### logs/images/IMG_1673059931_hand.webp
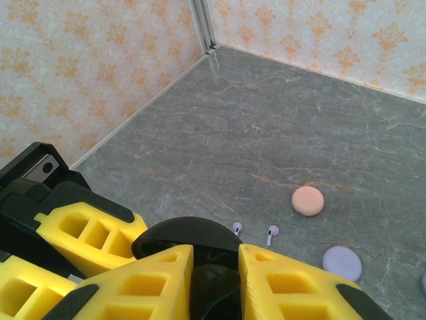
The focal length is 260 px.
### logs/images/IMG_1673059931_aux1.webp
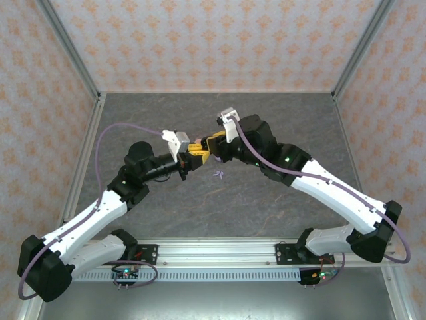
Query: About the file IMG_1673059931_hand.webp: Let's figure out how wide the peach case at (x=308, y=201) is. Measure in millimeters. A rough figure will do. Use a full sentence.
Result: The estimated width of the peach case at (x=308, y=201) is 49 millimeters.
